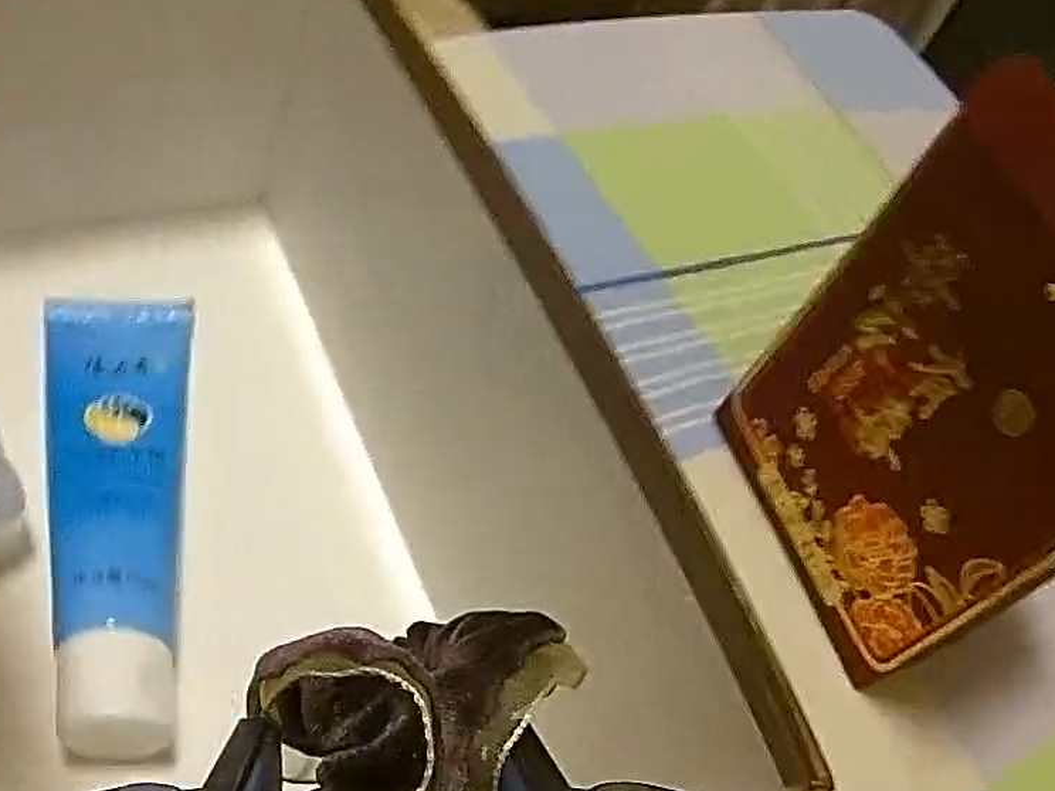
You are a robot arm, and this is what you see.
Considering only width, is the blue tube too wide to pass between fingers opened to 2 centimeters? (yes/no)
Yes
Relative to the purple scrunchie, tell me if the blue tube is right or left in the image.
Left
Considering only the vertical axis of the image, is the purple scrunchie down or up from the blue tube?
Down
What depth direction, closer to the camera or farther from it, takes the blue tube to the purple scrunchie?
Closer
